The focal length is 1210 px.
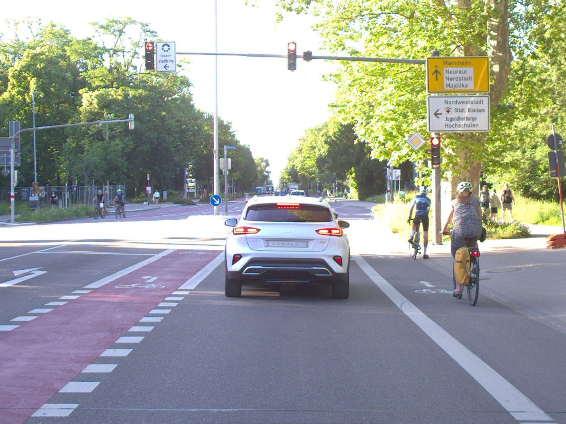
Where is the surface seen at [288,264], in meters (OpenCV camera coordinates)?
(0.08, 0.72, 16.87)

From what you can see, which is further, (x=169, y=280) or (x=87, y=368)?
(x=169, y=280)

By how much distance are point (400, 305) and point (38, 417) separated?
928 cm

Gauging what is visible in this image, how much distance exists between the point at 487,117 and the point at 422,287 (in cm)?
1560

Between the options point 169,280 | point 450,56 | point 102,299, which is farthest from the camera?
point 450,56

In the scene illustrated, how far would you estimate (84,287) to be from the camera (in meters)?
19.2

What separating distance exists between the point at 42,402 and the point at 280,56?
89.7ft

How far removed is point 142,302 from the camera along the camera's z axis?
16625 mm

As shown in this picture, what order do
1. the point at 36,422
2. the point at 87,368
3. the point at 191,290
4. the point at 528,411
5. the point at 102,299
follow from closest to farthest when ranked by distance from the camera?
1. the point at 36,422
2. the point at 528,411
3. the point at 87,368
4. the point at 102,299
5. the point at 191,290

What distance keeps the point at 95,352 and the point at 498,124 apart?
25.2m

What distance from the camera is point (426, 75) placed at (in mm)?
39069

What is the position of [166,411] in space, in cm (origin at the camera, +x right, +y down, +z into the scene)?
(-82, 139, 850)

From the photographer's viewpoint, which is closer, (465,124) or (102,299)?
(102,299)

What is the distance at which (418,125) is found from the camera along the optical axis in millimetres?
36593

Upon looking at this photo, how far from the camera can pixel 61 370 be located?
10.3 metres

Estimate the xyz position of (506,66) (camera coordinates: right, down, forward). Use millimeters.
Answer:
(6944, -4501, 37666)

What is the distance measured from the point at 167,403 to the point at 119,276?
1288cm

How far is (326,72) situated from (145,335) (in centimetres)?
2688

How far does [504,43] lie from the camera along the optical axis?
3744 centimetres

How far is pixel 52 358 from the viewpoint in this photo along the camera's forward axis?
11028 millimetres

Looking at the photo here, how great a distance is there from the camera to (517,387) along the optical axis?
9619 mm

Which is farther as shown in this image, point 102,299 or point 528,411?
point 102,299

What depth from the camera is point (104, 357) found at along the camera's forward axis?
11.1 meters
